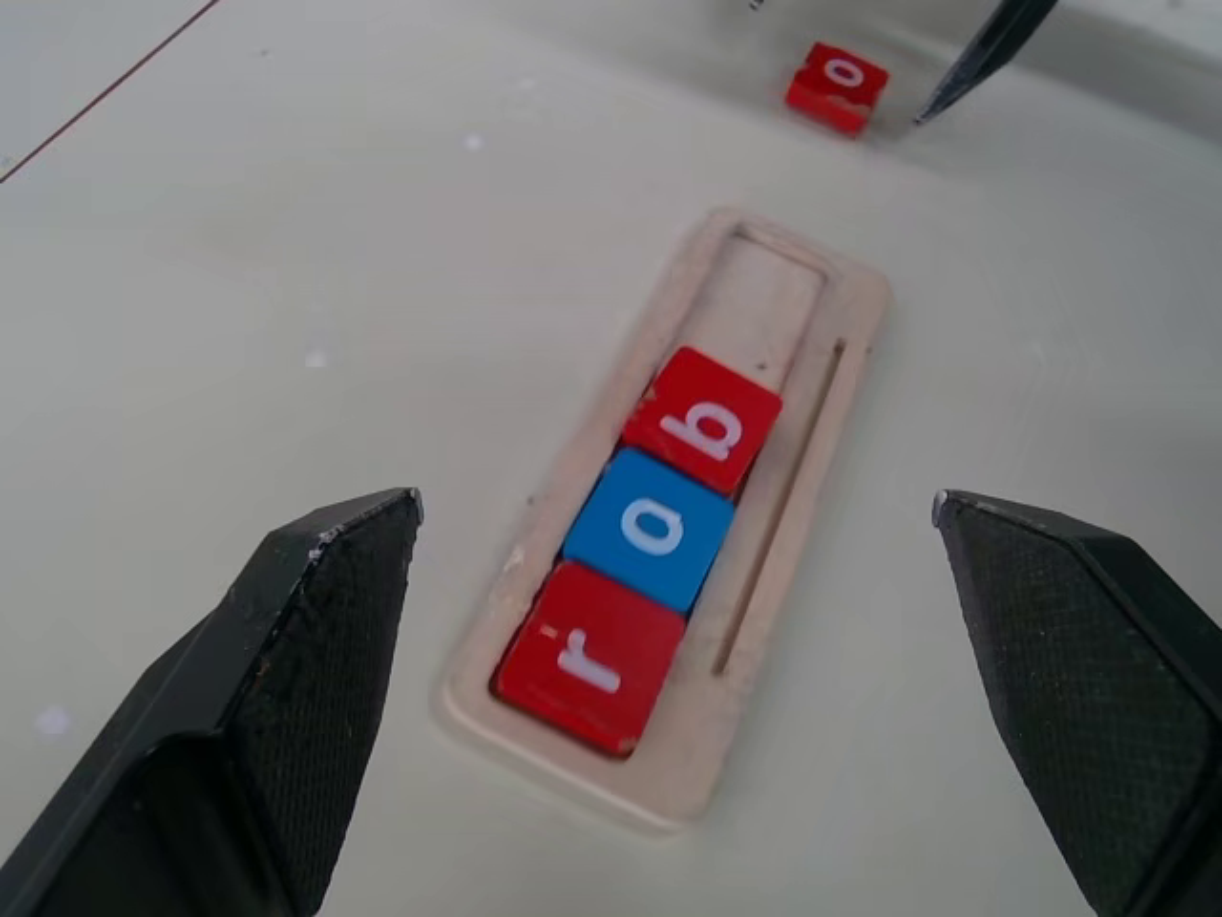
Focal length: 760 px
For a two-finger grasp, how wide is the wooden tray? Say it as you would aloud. six centimetres
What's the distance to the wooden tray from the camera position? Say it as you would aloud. twenty-two centimetres
